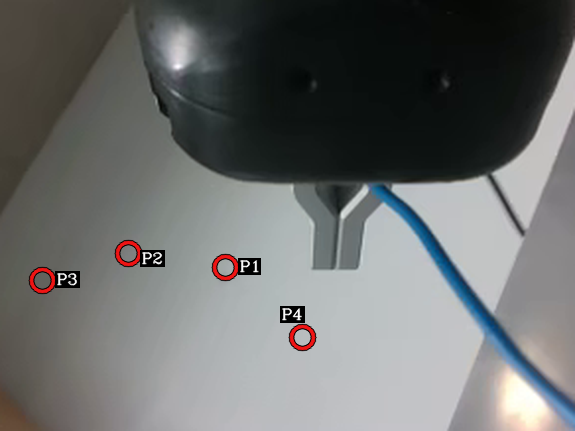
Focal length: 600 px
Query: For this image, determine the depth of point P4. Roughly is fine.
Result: approx. 4 ft
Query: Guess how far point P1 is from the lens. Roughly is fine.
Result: approx. 5 ft
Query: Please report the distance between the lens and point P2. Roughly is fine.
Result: approx. 5 ft
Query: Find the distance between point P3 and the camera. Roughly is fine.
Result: approx. 6 ft
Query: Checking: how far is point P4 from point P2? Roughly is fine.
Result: approx. 2 ft
